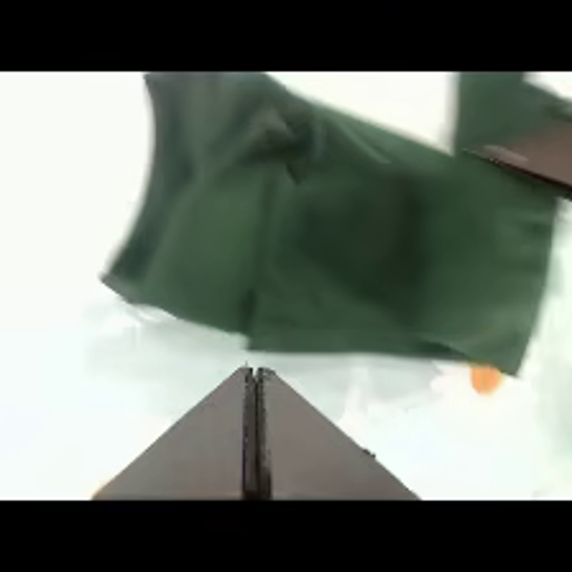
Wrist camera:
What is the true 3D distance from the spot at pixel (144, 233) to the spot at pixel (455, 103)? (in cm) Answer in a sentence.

A string stretched from the spot at pixel (144, 233) to the spot at pixel (455, 103) would measure 27.2 centimeters.

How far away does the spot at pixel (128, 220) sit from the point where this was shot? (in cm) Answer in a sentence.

The range from the camera to the spot at pixel (128, 220) is 37.2 centimeters.

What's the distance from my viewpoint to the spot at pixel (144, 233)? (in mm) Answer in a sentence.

The distance between the lens and the spot at pixel (144, 233) is 376 millimeters.

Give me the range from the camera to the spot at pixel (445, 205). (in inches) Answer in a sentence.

The z-distance from the camera to the spot at pixel (445, 205) is 18.8 inches.

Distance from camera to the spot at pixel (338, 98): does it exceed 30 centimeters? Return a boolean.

True

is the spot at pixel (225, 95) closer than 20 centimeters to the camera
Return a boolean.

False

